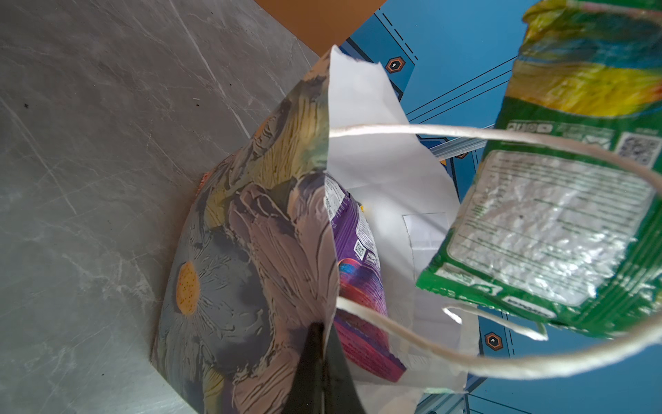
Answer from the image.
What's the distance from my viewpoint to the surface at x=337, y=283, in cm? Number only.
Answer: 7.9
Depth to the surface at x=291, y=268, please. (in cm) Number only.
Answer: 9.4
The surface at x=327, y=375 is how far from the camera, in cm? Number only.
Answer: 6.8
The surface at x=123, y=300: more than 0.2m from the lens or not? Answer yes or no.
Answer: Yes.
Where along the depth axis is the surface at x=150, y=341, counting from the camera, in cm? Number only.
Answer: 24.3
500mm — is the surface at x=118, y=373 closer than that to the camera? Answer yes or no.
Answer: Yes.
